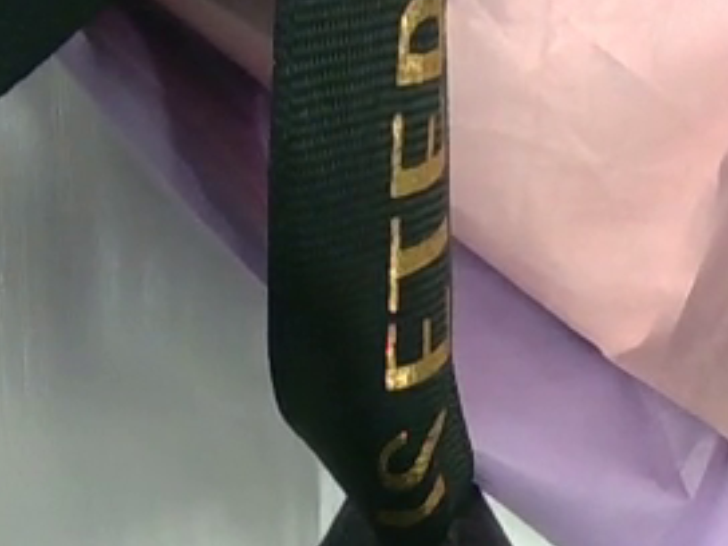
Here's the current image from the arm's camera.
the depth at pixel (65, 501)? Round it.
It's 15 cm away.
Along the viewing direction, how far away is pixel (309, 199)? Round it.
About 9 cm.
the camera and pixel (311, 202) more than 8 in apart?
Nope
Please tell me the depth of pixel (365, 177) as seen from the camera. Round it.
It's roughly 9 cm from the lens.
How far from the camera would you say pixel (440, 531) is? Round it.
11 cm from the camera.
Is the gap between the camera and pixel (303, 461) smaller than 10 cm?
Nope
